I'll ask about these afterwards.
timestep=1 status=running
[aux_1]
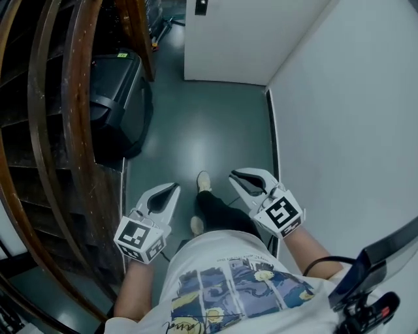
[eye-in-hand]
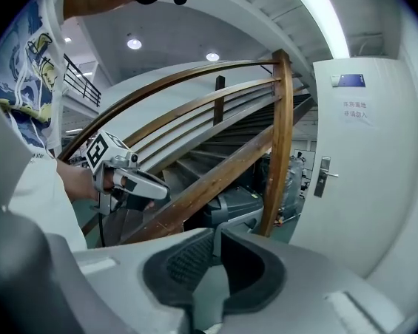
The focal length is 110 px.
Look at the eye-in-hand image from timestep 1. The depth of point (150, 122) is 46.0 cm.
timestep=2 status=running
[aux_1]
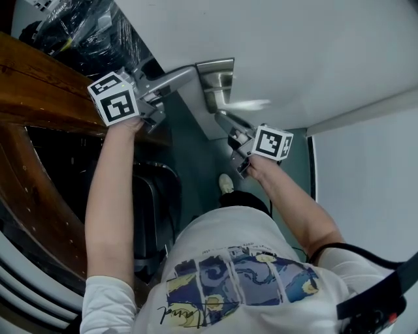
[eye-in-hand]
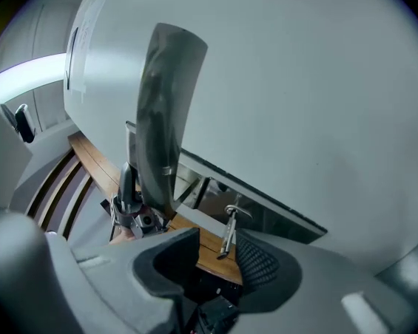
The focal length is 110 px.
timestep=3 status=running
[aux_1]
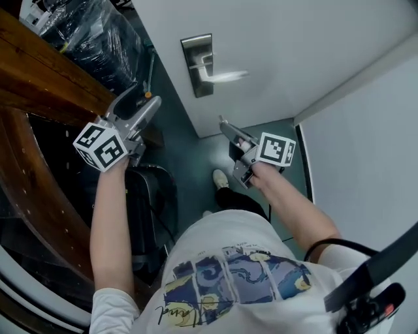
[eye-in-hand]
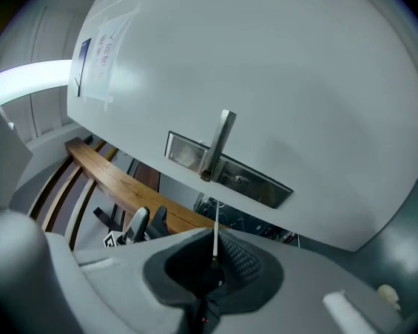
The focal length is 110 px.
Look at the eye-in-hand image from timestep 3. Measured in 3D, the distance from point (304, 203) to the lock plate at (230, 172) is 20.9 cm.
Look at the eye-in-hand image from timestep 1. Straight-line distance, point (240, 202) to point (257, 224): 31.1 cm.
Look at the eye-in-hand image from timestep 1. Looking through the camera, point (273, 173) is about 101.4 cm away.
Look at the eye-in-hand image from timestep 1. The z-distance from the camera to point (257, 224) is 88.0 cm.
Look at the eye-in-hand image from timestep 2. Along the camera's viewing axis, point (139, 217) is 18.2 cm out.
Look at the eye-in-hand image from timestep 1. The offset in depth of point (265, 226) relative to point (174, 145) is -80.7 cm.
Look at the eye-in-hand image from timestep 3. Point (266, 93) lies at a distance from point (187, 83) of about 15.2 cm.
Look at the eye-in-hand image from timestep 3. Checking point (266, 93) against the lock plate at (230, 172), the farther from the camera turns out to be the lock plate at (230, 172).
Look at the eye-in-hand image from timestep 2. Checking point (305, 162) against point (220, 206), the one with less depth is point (305, 162).
